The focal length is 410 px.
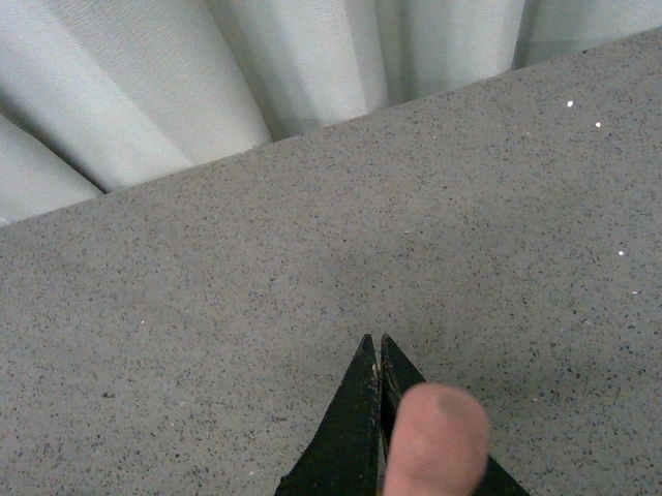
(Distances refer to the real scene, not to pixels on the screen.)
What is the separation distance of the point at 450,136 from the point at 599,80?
0.120 metres

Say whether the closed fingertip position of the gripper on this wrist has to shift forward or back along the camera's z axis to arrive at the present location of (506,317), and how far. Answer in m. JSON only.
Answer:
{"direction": "forward", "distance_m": 0.158}

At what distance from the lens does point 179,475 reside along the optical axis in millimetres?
263

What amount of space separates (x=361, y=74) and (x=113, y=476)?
33.7cm

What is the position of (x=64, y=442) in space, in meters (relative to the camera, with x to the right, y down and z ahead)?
(-0.190, 0.135, 0.290)

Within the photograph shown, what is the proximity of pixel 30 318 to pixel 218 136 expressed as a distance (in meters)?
0.219

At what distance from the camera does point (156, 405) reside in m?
0.285

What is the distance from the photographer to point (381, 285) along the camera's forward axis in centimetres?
28.4

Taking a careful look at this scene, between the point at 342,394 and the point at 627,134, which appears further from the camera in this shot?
the point at 627,134

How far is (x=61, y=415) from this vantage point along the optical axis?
299 millimetres

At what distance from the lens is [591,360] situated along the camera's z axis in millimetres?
238

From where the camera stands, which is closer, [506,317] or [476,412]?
[476,412]

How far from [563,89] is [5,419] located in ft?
1.624

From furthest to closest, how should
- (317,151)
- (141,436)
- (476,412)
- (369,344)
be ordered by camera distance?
(317,151), (141,436), (369,344), (476,412)

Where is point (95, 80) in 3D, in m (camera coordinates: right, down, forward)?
(-0.157, -0.116, 0.272)

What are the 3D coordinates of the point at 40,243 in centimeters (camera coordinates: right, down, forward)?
(-26.4, -0.9, 37.0)

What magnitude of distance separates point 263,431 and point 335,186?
18.4 cm

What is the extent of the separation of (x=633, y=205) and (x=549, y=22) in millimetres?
182

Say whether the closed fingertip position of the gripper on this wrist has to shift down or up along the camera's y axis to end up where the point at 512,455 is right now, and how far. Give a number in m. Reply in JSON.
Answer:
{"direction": "down", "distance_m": 0.091}

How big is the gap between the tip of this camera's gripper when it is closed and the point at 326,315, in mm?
185

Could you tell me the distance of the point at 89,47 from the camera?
0.246 metres

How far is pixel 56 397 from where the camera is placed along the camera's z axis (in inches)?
12.04

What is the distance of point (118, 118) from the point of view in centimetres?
31.0

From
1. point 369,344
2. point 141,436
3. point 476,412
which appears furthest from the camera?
point 141,436

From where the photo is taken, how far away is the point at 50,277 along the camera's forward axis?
0.353 meters

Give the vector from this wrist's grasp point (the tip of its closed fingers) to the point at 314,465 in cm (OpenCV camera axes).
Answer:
(-1.0, 0.9, -4.0)

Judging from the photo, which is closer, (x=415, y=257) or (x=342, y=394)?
(x=342, y=394)
